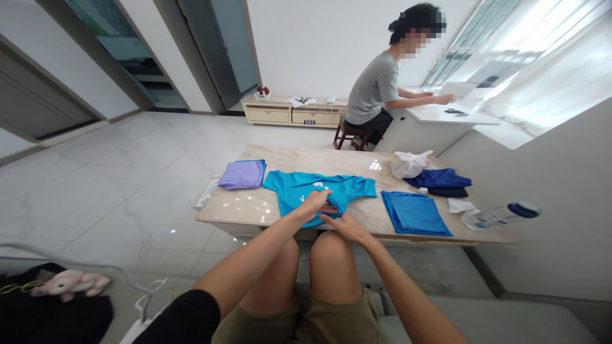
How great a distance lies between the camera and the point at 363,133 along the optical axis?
56.06 inches

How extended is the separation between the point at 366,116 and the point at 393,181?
0.850 meters

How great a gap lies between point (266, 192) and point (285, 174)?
16.6 centimetres

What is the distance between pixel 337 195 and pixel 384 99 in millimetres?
1097

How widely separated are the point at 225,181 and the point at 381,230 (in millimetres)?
772

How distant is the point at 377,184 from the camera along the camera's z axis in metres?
0.818

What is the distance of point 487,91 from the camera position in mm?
1719

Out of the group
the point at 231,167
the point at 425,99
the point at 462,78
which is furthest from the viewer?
the point at 462,78

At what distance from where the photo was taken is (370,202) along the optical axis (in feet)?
2.365

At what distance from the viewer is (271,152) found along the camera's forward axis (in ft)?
3.331

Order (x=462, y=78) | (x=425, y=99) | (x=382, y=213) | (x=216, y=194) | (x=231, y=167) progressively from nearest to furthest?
(x=382, y=213)
(x=216, y=194)
(x=231, y=167)
(x=425, y=99)
(x=462, y=78)

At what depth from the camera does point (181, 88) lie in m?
2.149

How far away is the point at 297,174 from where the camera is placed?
2.745 feet

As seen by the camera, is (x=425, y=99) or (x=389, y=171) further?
(x=425, y=99)

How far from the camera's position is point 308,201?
0.364 m

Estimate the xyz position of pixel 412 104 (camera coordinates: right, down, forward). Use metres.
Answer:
(0.746, -0.621, 1.015)

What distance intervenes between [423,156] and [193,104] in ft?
10.379

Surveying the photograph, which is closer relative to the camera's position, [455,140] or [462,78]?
[455,140]

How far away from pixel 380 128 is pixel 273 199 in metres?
1.298

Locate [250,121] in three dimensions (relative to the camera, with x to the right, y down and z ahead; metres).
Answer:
(-0.754, -0.971, 2.119)

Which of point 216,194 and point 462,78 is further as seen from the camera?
point 462,78

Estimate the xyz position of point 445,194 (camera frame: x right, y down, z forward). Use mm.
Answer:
(726, 147, 762)

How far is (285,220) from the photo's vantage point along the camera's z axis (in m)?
0.325
